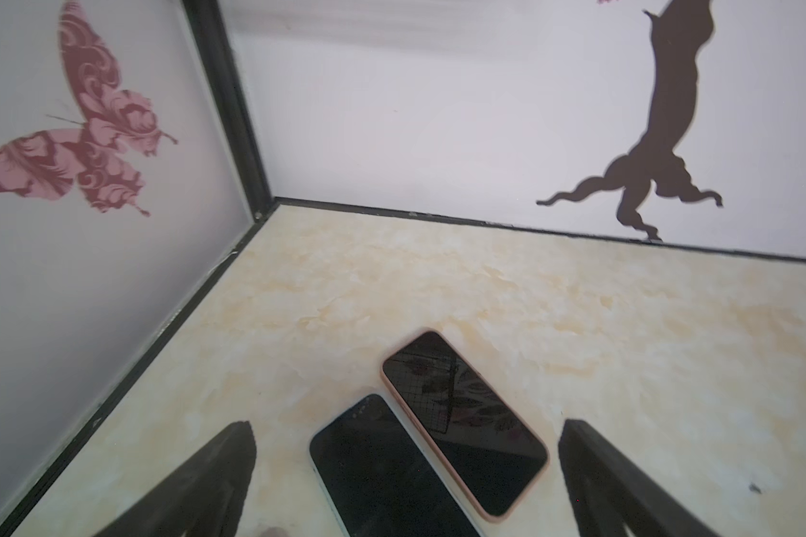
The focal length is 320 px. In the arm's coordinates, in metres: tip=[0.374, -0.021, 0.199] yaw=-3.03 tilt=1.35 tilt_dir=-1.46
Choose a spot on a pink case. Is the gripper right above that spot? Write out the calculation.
Pink case: pixel (491, 517)
Spot straight below the gripper: below the picture
Error right in the picture: about 0.067 m
Error up in the picture: about 0.026 m
Picture right, in the arm's axes = (cos(yaw), sin(yaw)) = (cos(-3.03), sin(-3.03)) = (-0.994, -0.111)
Picture up, in the arm's axes = (-sin(yaw), cos(yaw)) = (0.111, -0.994)
Move = error right * picture right + error up * picture up = 0.067 * (-0.994, -0.111) + 0.026 * (0.111, -0.994) = (-0.064, -0.033) m
Goal = tip + move = (0.374, -0.021) + (-0.064, -0.033) = (0.310, -0.054) m
Distance to move = sqrt((-0.064)^2 + (-0.033)^2) = 0.072 m
Lined up (within 0.02 m)? 0.072 >= 0.02, so no
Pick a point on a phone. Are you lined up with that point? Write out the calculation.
Phone: pixel (462, 421)
Spot straight below the gripper: below the picture
Error right in the picture: about 0.055 m
Error up in the picture: about 0.086 m
Picture right, in the arm's axes = (cos(yaw), sin(yaw)) = (cos(-3.03), sin(-3.03)) = (-0.994, -0.111)
Picture up, in the arm's axes = (-sin(yaw), cos(yaw)) = (0.111, -0.994)
Move = error right * picture right + error up * picture up = 0.055 * (-0.994, -0.111) + 0.086 * (0.111, -0.994) = (-0.045, -0.092) m
Goal = tip + move = (0.374, -0.021) + (-0.045, -0.092) = (0.329, -0.113) m
Distance to move = sqrt((-0.045)^2 + (-0.092)^2) = 0.102 m
Lined up (within 0.02 m)? 0.102 >= 0.02, so no
